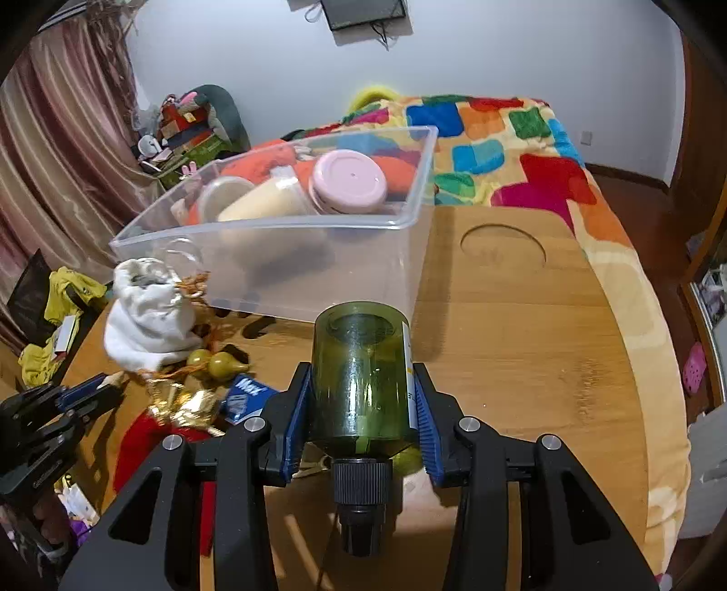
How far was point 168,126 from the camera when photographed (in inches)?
45.25

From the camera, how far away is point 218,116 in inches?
51.58

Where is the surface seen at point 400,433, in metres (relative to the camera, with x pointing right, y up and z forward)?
(0.014, -0.043, 0.083)

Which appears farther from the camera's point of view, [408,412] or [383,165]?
[383,165]

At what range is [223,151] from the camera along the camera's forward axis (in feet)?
3.545

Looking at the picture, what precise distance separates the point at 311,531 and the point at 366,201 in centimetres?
20.6

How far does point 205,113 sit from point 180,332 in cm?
188.0

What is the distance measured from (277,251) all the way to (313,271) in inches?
0.77

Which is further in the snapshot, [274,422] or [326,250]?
[326,250]

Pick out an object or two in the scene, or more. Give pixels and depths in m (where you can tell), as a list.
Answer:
- clear bin [318, 255]
- green bottle [360, 378]: 0.093 m

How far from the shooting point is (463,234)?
0.210m

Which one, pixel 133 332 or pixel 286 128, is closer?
pixel 133 332

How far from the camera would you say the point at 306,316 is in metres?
0.165

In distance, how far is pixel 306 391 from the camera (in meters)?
0.095

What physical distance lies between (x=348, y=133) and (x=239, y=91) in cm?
177.6

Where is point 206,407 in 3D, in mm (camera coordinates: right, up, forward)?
(-75, -52, 118)

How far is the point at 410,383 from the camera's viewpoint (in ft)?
0.319

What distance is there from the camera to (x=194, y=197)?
0.255 meters
